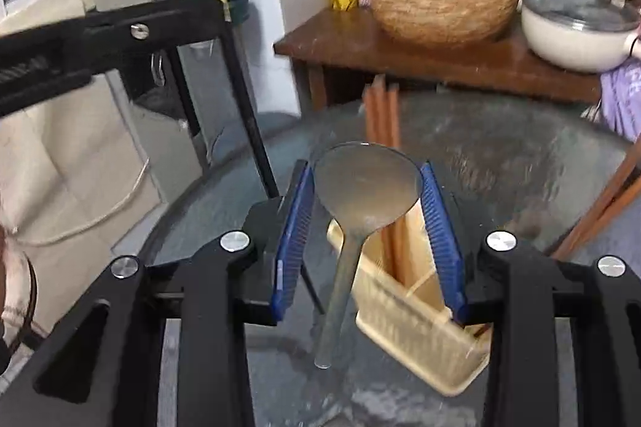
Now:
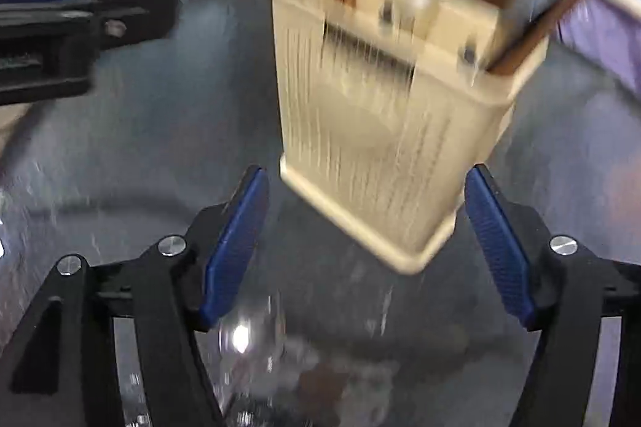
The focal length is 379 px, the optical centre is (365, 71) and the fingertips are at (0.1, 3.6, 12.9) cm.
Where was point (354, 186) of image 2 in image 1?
[411, 339]
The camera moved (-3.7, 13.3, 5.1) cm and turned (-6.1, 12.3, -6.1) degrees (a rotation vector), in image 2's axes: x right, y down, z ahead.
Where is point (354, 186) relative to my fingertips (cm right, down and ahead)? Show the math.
Match in image 1: (411, 339)
Lens distortion: too large to triangulate
Estimated depth ~ 22.4 cm
Right of the camera ~ -0.7 cm
Down from the camera ~ 7.0 cm
Offset = (right, down, depth) - fingertips = (-0.7, 7.0, 22.4) - (0.1, 3.6, 12.9) = (-0.8, 3.4, 9.5) cm
Would closing now pinch that exact spot? no
